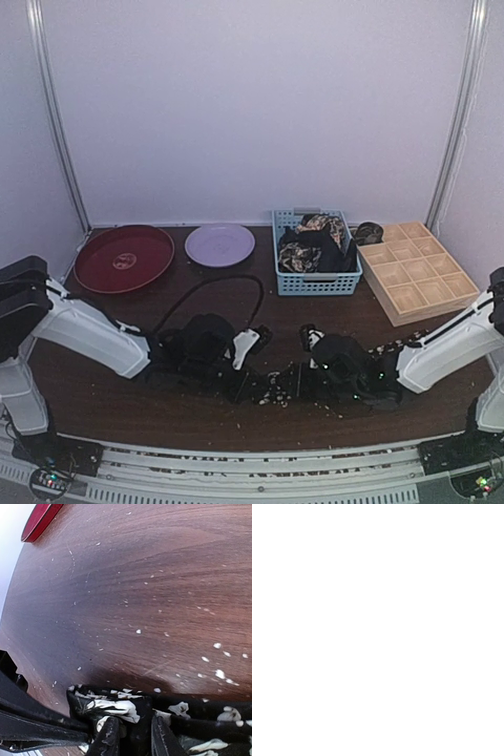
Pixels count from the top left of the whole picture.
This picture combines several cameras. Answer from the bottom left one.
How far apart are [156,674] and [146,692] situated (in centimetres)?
1.4

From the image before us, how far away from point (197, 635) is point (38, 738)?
0.362ft

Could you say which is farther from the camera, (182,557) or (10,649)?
(10,649)

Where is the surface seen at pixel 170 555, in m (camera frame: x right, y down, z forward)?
(0.032, -0.053, 0.116)

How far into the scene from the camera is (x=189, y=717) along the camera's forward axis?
82 mm

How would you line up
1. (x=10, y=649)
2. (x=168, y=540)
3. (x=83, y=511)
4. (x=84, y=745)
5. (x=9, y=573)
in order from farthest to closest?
(x=9, y=573), (x=10, y=649), (x=83, y=511), (x=168, y=540), (x=84, y=745)

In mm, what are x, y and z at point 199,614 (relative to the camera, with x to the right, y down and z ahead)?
(42, -9, 97)

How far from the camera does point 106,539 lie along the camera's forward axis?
0.170 m

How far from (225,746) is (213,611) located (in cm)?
7.2

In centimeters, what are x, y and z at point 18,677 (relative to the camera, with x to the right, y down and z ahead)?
(-10.1, 4.4, 14.3)

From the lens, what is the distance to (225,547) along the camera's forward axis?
90mm

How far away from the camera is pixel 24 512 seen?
50.5 centimetres

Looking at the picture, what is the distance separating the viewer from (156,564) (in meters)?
0.123

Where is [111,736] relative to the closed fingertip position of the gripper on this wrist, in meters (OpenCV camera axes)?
(-0.012, -0.005, -0.021)

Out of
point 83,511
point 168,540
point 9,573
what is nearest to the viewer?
point 168,540

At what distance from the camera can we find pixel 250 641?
0.248 ft

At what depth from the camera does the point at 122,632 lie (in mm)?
133

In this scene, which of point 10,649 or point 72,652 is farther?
point 10,649

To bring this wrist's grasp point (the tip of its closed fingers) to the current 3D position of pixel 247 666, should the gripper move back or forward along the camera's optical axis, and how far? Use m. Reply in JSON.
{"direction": "back", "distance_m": 0.018}

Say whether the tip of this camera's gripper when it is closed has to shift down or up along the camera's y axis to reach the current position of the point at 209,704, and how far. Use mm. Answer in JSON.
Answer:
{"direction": "up", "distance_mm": 17}

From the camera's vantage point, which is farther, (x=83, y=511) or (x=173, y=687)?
(x=83, y=511)

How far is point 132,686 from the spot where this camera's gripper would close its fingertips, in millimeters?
31

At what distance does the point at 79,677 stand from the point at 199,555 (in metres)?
0.141

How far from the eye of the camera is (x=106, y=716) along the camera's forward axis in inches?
3.61

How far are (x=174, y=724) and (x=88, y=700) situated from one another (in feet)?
0.167

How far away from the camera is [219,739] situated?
6.7 centimetres

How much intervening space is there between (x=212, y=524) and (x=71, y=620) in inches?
6.21
